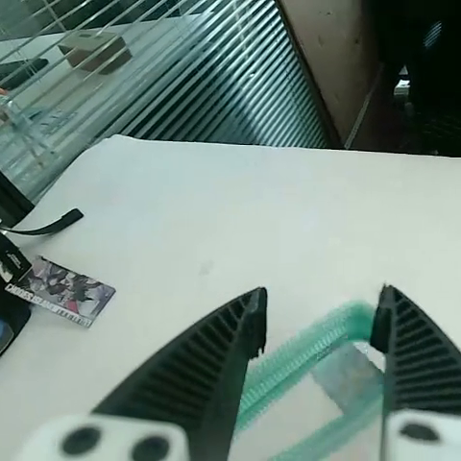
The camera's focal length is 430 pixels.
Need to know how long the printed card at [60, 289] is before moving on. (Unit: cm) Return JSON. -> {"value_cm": 9.8}
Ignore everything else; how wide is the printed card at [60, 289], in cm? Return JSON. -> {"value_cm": 4.8}
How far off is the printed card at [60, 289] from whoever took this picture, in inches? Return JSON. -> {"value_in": 18.7}
